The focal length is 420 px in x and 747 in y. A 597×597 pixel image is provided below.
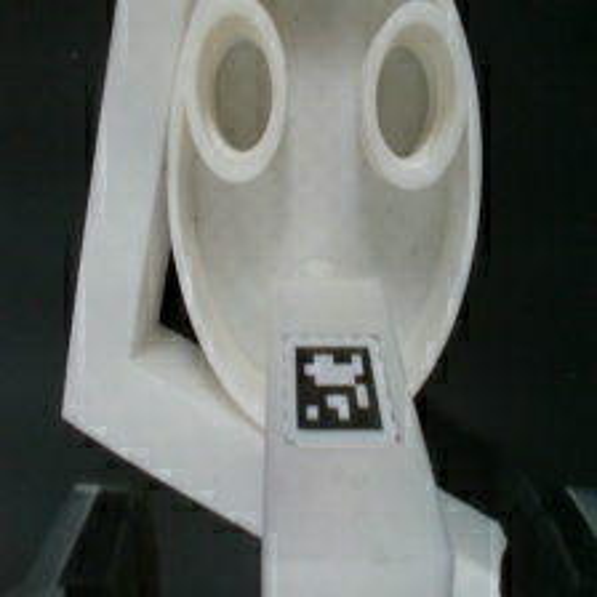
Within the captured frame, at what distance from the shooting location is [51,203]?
167 millimetres

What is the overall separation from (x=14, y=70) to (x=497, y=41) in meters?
0.184

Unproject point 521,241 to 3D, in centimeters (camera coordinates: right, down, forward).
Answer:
(8.7, -1.2, 16.9)

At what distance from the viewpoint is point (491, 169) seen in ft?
0.544

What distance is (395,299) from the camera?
0.527ft

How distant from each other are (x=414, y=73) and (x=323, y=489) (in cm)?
10.4

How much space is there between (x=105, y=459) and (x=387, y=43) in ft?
0.476

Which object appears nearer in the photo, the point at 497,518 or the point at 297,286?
the point at 297,286

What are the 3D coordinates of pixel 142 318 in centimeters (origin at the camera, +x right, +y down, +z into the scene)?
(-5.7, 0.5, 14.9)

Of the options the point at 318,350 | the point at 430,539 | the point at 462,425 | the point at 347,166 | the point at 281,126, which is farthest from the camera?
the point at 462,425

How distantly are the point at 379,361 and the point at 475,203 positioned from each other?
53 mm

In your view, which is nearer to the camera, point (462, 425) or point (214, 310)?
point (214, 310)

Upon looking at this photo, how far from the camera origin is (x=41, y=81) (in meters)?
0.161

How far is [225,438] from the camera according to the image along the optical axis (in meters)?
0.147

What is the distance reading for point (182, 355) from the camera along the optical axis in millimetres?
161

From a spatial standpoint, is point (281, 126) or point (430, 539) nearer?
point (430, 539)

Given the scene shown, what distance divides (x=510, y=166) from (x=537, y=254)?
2.3 cm

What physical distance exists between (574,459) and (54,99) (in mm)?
227

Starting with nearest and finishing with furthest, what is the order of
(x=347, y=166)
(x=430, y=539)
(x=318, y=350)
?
(x=430, y=539)
(x=318, y=350)
(x=347, y=166)

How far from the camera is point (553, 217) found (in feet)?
0.551

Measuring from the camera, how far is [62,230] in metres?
0.168

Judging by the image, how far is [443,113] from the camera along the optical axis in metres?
0.143

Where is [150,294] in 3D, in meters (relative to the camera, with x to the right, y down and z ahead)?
(-0.055, 0.000, 0.153)
